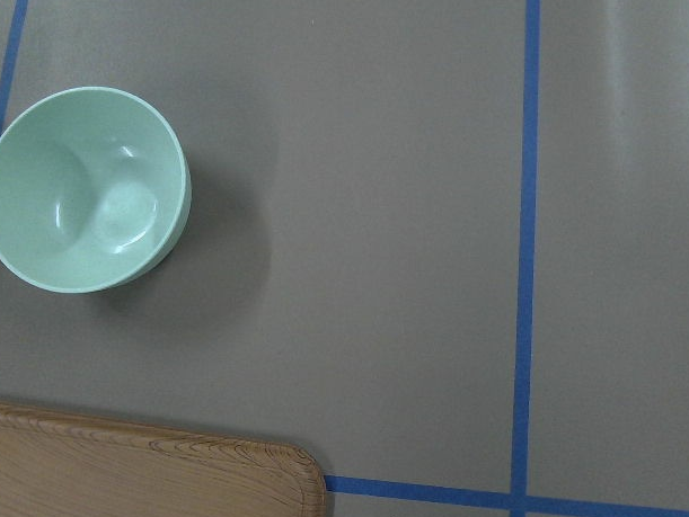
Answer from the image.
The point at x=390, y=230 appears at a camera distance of 14.6 inches.
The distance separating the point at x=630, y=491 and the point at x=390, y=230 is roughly 9.0 inches.
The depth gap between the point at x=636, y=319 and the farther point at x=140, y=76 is 2.3 inches.
